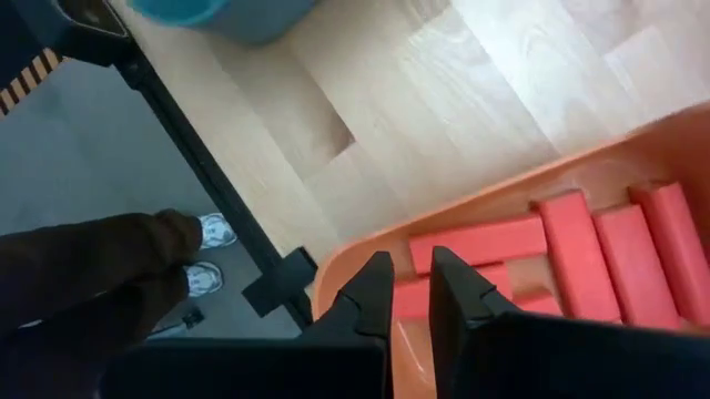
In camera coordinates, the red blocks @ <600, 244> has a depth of 208 millimeters.
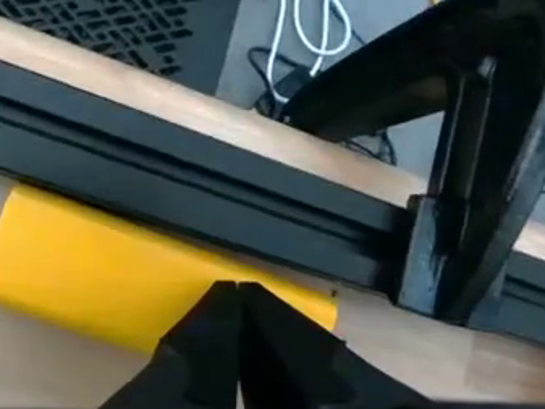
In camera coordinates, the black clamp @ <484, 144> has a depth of 113 millimeters.
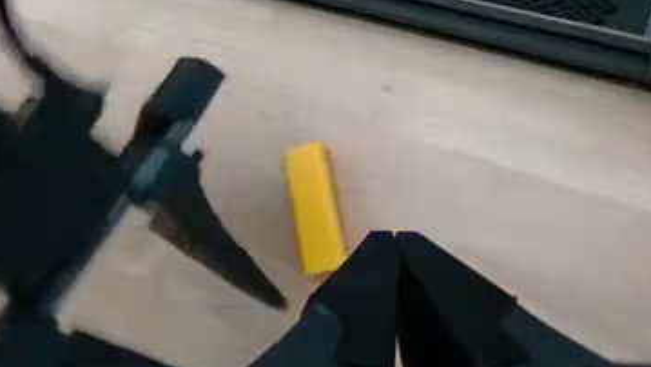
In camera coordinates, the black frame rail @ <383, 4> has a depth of 356 millimeters.
